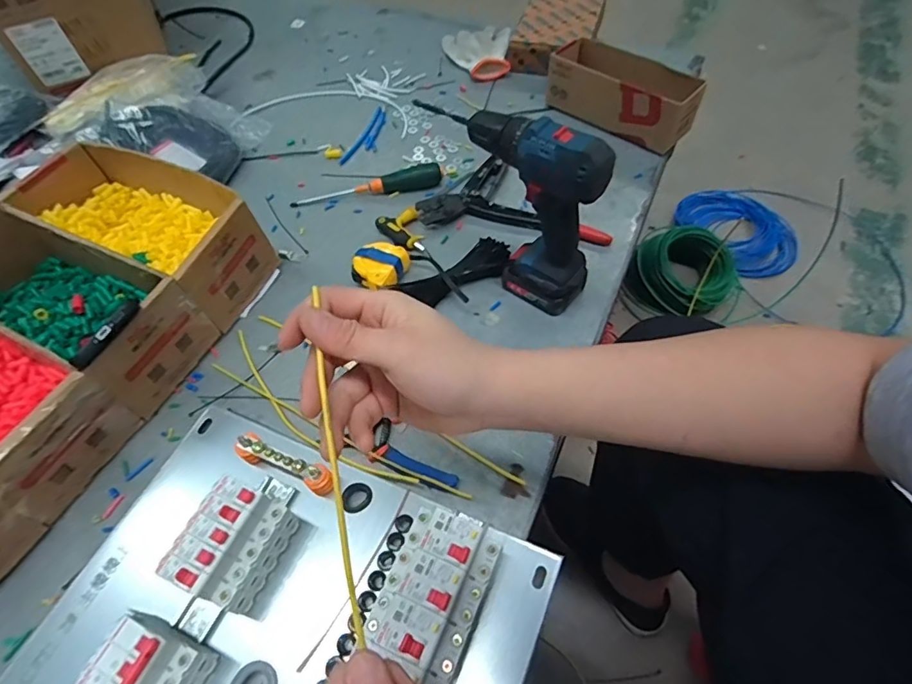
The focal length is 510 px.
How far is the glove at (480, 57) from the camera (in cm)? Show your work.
Edge pixels: (441, 45), (508, 45)
Real size ~ 12.5 cm
Size in the image = 508 - 441 = 67 px
Distance from the camera = focal length * real size / size in the image = 510 * 12.5 / 67 = 95.1 cm
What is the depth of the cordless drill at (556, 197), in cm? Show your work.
Edge pixels: (549, 117), (549, 314)
Real size ~ 22.6 cm
Size in the image = 314 - 117 = 197 px
Distance from the camera = focal length * real size / size in the image = 510 * 22.6 / 197 = 58.5 cm
